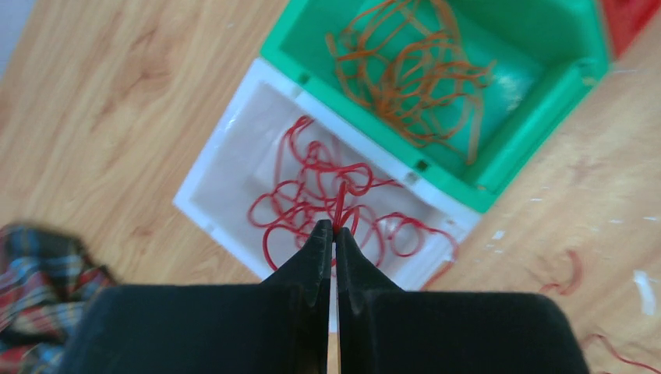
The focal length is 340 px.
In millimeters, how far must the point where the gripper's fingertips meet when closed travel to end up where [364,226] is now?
140

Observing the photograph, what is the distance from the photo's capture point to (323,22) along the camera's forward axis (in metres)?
0.226

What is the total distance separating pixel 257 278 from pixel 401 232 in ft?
0.474

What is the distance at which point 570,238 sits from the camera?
25.1 centimetres

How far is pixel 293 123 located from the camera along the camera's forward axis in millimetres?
290

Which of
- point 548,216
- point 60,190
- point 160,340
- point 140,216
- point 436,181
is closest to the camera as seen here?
point 160,340

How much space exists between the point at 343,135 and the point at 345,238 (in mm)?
97

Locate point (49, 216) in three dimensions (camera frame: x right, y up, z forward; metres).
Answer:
(-0.325, -0.029, 0.377)

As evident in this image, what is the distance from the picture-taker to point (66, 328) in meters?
0.314

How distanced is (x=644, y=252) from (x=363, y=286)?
10.57 inches

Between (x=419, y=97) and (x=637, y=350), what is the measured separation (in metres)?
0.250

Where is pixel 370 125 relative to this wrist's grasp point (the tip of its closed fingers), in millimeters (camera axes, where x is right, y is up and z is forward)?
(21, 57, 50)

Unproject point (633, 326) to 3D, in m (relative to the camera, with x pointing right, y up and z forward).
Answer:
(0.221, -0.102, 0.248)

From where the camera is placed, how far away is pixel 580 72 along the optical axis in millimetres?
201

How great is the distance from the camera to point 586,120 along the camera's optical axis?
0.239 metres

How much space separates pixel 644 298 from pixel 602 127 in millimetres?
129

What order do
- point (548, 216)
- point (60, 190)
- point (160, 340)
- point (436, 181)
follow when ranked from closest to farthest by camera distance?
point (160, 340) → point (436, 181) → point (548, 216) → point (60, 190)

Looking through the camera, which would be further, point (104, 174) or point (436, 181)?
point (104, 174)

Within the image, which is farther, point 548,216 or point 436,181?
point 548,216

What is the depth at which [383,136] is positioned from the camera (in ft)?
0.650

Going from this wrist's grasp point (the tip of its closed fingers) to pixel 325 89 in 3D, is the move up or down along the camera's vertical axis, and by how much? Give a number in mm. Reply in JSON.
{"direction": "up", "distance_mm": 79}

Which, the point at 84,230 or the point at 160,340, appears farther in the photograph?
the point at 84,230

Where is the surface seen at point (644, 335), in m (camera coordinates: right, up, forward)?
(0.228, -0.107, 0.247)

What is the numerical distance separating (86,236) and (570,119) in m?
0.474

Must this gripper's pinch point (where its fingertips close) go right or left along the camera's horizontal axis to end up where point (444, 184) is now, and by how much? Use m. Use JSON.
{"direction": "right", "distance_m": 0.063}

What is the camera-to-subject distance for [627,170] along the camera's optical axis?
0.777ft

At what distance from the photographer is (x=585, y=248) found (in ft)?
0.818
